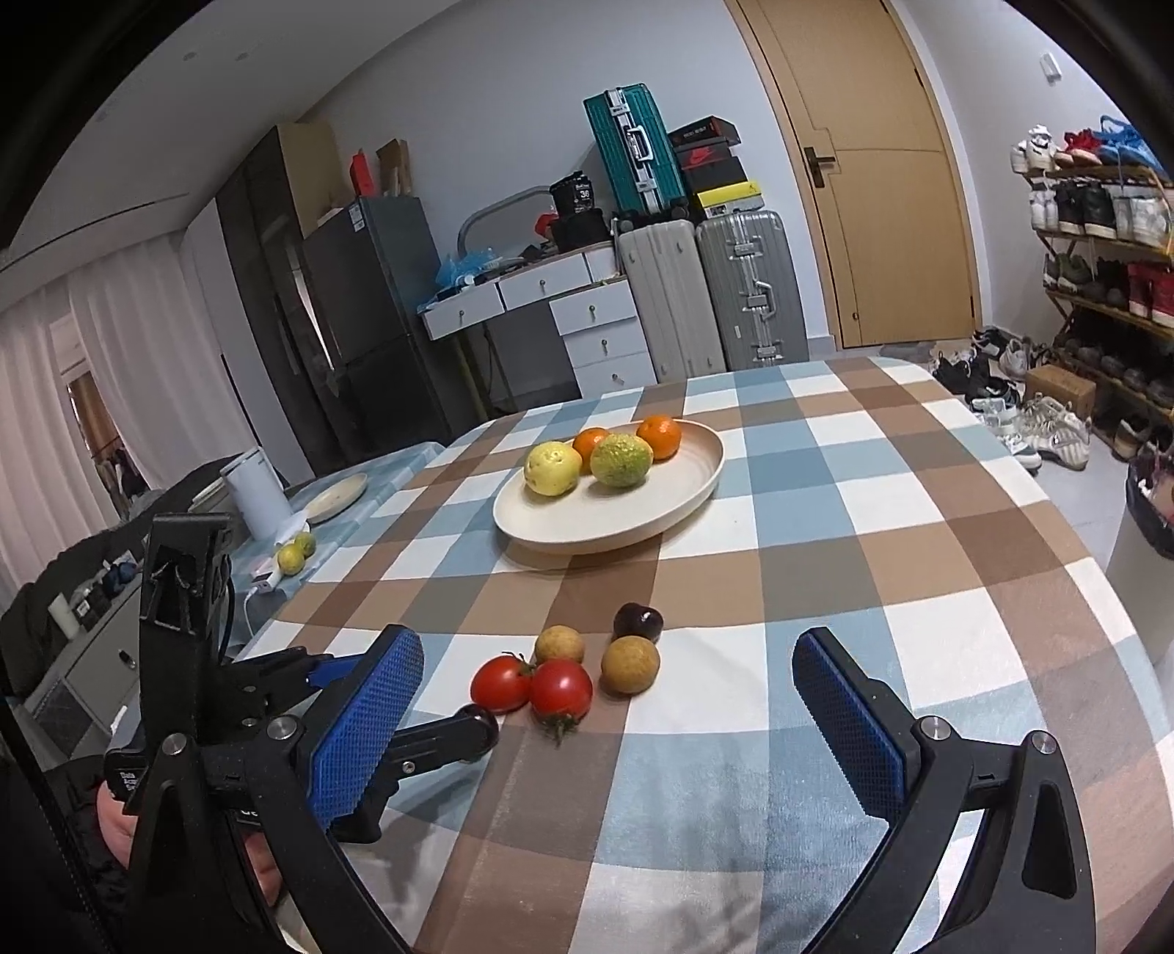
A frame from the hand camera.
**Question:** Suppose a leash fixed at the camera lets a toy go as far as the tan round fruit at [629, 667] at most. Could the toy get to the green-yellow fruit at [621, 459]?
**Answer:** no

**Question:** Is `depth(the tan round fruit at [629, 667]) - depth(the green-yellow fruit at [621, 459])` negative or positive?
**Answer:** negative

